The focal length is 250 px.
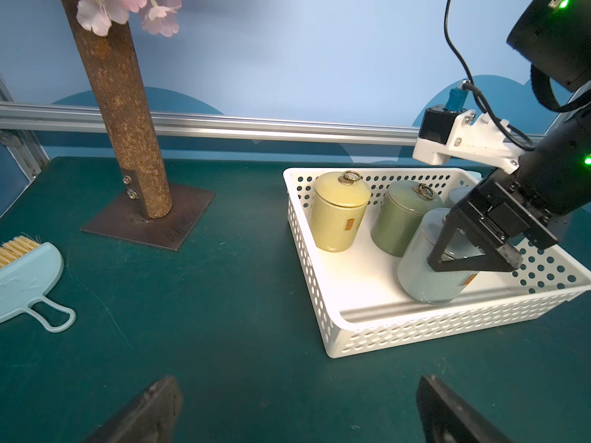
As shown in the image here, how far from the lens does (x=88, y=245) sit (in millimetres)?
332

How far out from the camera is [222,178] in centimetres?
47.5

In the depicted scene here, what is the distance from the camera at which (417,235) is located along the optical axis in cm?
28.4

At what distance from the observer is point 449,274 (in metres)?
0.258

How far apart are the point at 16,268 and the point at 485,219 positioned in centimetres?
48.5

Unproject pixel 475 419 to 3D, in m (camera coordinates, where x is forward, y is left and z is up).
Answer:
(0.064, -0.049, -0.051)

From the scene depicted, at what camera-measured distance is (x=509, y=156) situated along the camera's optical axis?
8.27 inches

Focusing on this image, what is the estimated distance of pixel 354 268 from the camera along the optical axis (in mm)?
348

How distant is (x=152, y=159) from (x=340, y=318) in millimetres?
300

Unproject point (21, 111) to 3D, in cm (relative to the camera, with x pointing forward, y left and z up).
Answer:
(40.2, 42.2, 15.9)

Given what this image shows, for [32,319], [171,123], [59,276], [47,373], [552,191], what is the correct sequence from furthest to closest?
[171,123]
[59,276]
[32,319]
[47,373]
[552,191]

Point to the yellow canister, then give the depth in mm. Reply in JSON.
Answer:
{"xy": [336, 215], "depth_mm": 329}

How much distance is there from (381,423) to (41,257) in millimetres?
420

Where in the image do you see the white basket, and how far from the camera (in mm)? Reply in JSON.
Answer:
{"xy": [409, 329], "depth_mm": 244}

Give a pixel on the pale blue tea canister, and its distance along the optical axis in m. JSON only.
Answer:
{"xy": [429, 269], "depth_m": 0.270}

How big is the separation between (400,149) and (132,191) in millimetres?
563

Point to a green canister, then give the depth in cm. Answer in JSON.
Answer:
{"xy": [401, 218], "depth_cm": 34.2}

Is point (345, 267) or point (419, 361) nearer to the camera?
point (419, 361)

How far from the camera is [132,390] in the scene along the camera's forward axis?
220 mm

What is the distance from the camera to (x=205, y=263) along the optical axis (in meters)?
0.331

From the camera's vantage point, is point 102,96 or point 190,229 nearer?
point 102,96
